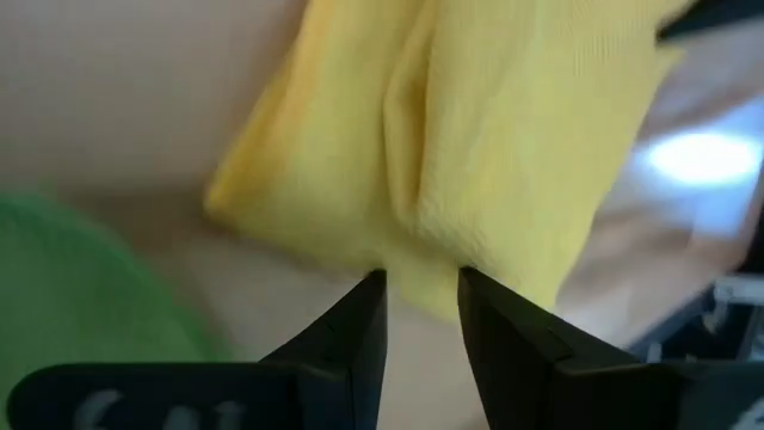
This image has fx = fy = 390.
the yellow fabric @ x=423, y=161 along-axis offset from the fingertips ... 0.6 centimetres
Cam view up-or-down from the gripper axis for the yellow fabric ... Up
